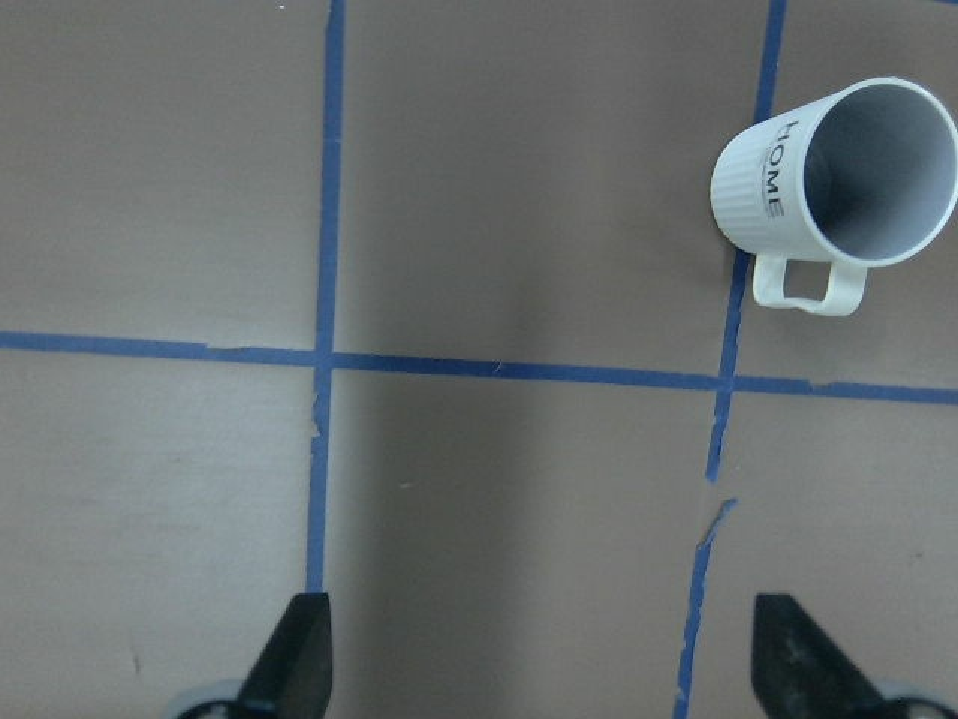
Prompt: Along the gripper frame's vertical axis, how far is the cup from where the gripper points? Report lengths in cm.
Response: Up 13.4 cm

Prompt: Compute the distance along the gripper's forward axis from the finger tips to the cup. Report lengths in cm.
Response: 25.7 cm

Prompt: How far must the arm move sideways so the gripper is aligned with the cup? Report lengths in cm.
Response: Right 19.3 cm

